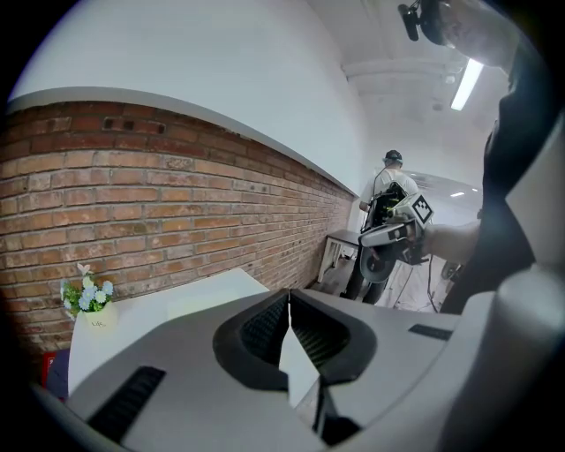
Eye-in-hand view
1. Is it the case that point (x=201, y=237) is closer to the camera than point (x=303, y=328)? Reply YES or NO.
NO
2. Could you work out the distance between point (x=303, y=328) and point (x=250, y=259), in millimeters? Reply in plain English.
Between point (x=303, y=328) and point (x=250, y=259), the distance is 757 millimeters.
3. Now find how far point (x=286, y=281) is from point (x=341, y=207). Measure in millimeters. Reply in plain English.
Between point (x=341, y=207) and point (x=286, y=281), the distance is 1499 millimeters.
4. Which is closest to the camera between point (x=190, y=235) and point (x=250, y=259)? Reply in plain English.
The nearer to the camera, of point (x=190, y=235) and point (x=250, y=259), is point (x=190, y=235).
